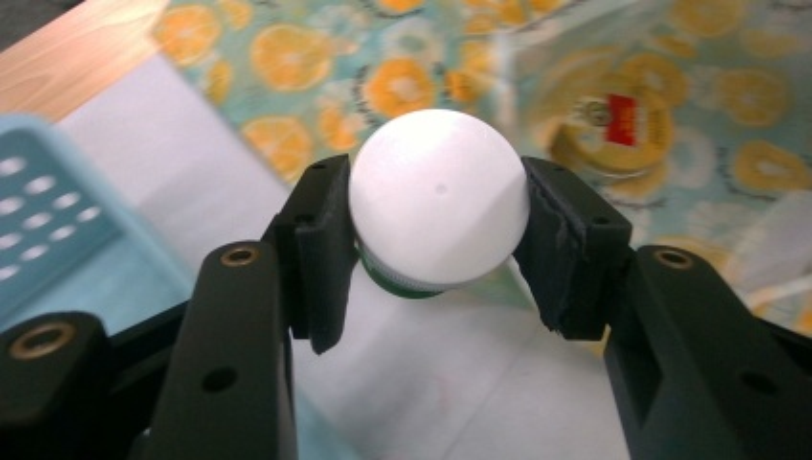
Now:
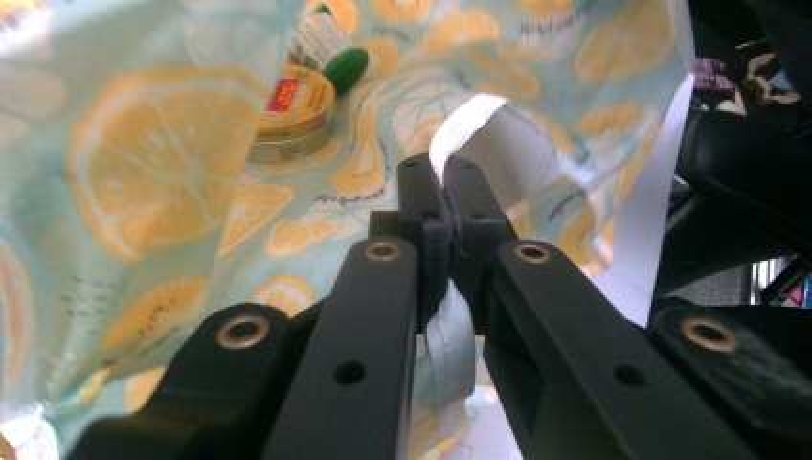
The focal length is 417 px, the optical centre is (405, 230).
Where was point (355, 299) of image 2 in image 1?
on the gripper
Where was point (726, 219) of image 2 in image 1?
out of view
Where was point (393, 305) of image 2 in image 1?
on the gripper
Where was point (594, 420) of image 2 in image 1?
on the gripper
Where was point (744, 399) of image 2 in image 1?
on the gripper
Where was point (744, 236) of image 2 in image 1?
out of view
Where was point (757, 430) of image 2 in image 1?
on the gripper
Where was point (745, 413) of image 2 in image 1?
on the gripper
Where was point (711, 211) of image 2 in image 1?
out of view
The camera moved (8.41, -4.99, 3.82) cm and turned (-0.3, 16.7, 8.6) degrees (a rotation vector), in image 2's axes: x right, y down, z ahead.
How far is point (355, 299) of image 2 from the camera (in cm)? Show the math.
Match in image 1: it moves with the camera, so can't triangulate
Depth by eye ≈ 6.0 cm
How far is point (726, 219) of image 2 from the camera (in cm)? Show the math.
Match in image 1: out of view, so can't triangulate
Depth by eye ≈ 34.4 cm
